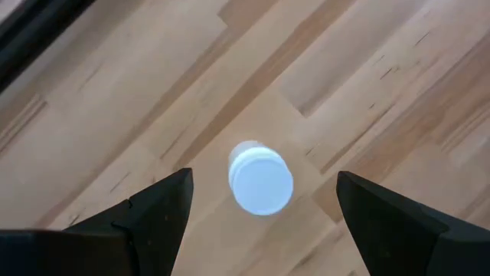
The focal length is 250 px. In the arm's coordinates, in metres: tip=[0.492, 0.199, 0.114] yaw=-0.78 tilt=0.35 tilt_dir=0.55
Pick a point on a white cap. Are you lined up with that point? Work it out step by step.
White cap: at (261, 182)
Going straight down, the gripper lands at: (259, 172)
Error right in the image ≈ 0.001 m
Error up in the image ≈ -0.006 m
Image right, in the arm's axes = (cos(yaw), sin(yaw)) = (cos(-0.78), sin(-0.78)) = (0.711, -0.703)
Image up, in the arm's axes = (-sin(yaw), cos(yaw)) = (0.703, 0.711)
Move = error right · image right + error up · image up = 0.001 · (0.711, -0.703) + (-0.006) · (0.703, 0.711) = (-0.004, -0.005) m
Goal = tip + move = (0.492, 0.199) + (-0.004, -0.005) = (0.488, 0.194) m
Distance to move = √((-0.004)² + (-0.005)²) = 0.006 m
Lined up (within 0.02 m)? 0.006 < 0.02, so yes
